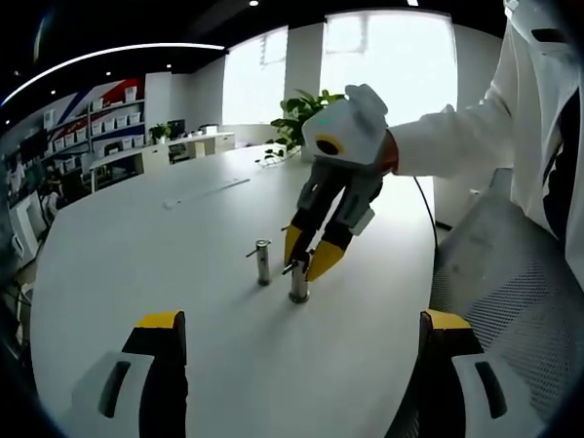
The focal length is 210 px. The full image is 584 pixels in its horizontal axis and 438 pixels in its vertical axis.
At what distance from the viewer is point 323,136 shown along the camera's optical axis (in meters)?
0.172

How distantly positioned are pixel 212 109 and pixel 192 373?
499.4cm

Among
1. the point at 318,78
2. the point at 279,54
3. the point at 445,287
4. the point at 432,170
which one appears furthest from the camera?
the point at 279,54

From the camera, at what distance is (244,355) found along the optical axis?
0.168 meters

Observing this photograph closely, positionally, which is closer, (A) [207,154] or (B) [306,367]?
(B) [306,367]

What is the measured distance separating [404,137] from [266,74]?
12.026 ft

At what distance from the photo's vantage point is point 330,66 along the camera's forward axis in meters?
2.234

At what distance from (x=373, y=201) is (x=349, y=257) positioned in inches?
10.89

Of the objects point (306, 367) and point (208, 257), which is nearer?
point (306, 367)

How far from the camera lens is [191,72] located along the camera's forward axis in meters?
4.036

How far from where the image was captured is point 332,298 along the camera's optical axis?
0.243 metres

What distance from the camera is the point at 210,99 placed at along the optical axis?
12.896 ft

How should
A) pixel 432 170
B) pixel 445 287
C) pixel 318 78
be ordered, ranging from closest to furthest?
1. pixel 432 170
2. pixel 445 287
3. pixel 318 78

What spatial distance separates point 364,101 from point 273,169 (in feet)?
2.227

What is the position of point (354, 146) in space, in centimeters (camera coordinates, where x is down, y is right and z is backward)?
(-6.4, 5.5, -16.9)

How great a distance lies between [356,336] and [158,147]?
3.060 metres

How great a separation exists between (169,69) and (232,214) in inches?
227.28

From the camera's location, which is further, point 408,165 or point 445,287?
point 445,287

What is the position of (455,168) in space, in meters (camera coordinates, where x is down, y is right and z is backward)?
(-0.068, 0.213, -0.201)

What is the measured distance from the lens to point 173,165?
3.086 ft

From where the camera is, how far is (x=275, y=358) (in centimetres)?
16.8

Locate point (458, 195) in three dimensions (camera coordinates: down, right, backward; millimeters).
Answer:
(-287, 1909, -1793)

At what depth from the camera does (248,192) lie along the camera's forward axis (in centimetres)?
56.3
